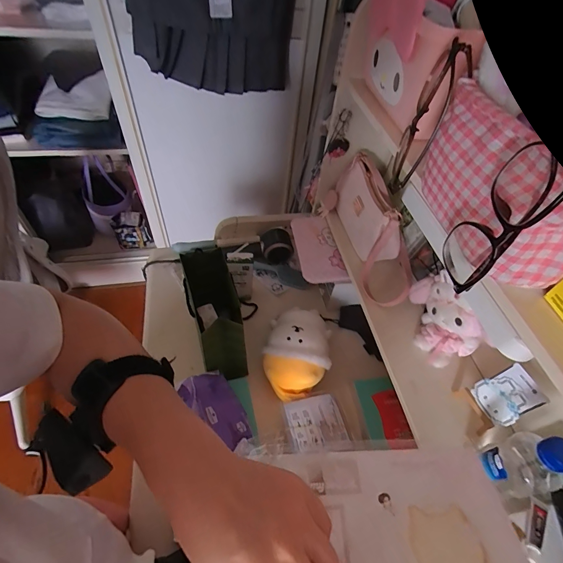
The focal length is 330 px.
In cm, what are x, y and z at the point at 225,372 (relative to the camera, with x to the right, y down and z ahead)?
(-10.5, 16.9, 60.4)

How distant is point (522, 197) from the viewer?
0.852 ft

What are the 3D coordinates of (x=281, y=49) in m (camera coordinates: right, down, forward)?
(-0.002, -0.712, 1.031)

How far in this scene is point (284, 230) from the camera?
84.4 centimetres

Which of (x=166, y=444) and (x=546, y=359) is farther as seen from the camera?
(x=546, y=359)

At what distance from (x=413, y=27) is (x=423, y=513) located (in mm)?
491

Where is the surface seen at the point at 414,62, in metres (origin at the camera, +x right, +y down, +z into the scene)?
(0.161, -0.265, 0.409)

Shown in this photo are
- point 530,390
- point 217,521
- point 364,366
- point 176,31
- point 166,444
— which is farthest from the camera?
point 176,31

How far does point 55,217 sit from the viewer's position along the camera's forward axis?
142.1 centimetres

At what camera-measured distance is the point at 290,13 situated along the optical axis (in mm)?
979

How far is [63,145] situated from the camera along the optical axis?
3.895ft

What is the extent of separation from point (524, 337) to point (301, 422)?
373 mm

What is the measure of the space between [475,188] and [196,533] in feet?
1.104

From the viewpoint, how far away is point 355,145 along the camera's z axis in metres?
0.698

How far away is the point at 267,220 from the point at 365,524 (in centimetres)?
68.6

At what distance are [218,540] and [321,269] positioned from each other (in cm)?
56.1

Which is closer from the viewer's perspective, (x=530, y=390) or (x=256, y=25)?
(x=530, y=390)

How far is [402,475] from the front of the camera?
27.5 centimetres

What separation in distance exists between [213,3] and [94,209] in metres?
1.036

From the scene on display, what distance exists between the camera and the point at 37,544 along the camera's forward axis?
0.227m

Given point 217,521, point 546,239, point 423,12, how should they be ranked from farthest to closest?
point 423,12, point 546,239, point 217,521

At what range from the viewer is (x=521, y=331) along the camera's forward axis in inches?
11.61

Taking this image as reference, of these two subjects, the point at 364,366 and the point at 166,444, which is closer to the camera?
the point at 166,444
